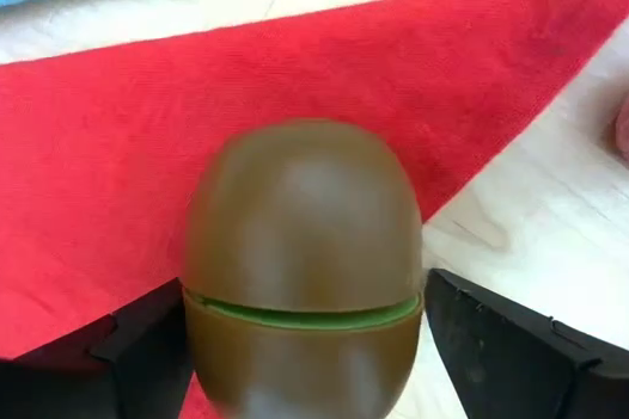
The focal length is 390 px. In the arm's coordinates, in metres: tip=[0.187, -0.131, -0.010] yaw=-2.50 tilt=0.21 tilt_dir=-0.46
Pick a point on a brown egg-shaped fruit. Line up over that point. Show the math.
Brown egg-shaped fruit: at (303, 244)
Going straight down, the gripper lands at: (320, 286)
Offset right in the picture ≈ -0.003 m
Offset up in the picture ≈ 0.021 m
Picture right, in the arm's axes = (cos(yaw), sin(yaw)) = (cos(-2.50), sin(-2.50)) = (-0.801, -0.598)
Picture up, in the arm's axes = (-sin(yaw), cos(yaw)) = (0.598, -0.801)
Move = offset right × picture right + offset up × picture up = -0.003 × (-0.801, -0.598) + 0.021 × (0.598, -0.801) = (0.015, -0.015) m
Target = tip + move = (0.187, -0.131) + (0.015, -0.015) = (0.202, -0.146) m
Length of the move = √(0.015² + (-0.015)²) = 0.021 m
Lined up before moving (within 0.02 m)? 0.021 ≥ 0.02, so no
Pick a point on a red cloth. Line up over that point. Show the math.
Red cloth: at (56, 147)
Going straight down, the gripper lands at: (320, 286)
Offset right in the picture ≈ -0.069 m
Offset up in the picture ≈ 0.039 m
Picture right, in the arm's axes = (cos(yaw), sin(yaw)) = (cos(-2.50), sin(-2.50)) = (-0.801, -0.598)
Picture up, in the arm's axes = (-sin(yaw), cos(yaw)) = (0.598, -0.801)
Move = offset right × picture right + offset up × picture up = -0.069 × (-0.801, -0.598) + 0.039 × (0.598, -0.801) = (0.079, 0.010) m
Target = tip + move = (0.187, -0.131) + (0.079, 0.010) = (0.266, -0.121) m
Length of the move = √(0.079² + 0.010²) = 0.080 m
Lined up before moving (within 0.02 m)? 0.080 ≥ 0.02, so no
